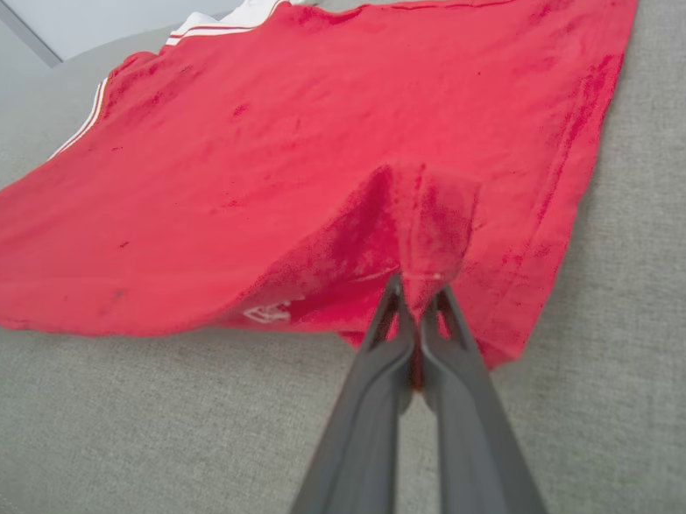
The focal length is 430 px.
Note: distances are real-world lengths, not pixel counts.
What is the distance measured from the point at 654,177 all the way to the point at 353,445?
173 millimetres

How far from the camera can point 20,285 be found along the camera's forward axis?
0.277 meters

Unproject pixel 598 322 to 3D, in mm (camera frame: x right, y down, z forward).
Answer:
(93, 24, 144)

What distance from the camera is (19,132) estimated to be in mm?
525

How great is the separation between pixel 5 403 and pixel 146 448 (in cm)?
12.5

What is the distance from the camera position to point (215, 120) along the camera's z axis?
1.073 ft

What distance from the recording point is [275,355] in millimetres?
200

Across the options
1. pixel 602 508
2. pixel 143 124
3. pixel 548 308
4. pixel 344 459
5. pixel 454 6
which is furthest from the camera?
pixel 143 124

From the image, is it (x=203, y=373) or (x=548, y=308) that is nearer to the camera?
(x=548, y=308)

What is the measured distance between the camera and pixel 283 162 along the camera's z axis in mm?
265

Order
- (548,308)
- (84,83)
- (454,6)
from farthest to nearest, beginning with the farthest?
(84,83) → (454,6) → (548,308)

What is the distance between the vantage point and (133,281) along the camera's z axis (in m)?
0.251

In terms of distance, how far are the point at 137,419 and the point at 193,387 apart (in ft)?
0.110

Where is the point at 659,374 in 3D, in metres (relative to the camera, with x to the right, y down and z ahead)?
(0.106, 0.040, 0.127)

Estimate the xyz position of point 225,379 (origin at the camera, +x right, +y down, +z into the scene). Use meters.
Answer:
(-0.053, 0.056, 0.207)

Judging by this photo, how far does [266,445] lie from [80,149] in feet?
1.072

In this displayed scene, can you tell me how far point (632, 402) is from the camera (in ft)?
0.417

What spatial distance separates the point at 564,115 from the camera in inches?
7.66

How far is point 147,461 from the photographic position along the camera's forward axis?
0.207m

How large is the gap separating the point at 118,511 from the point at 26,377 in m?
0.123

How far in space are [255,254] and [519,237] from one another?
5.10 inches

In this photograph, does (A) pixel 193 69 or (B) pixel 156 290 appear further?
(A) pixel 193 69

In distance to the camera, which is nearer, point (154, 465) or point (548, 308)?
point (548, 308)
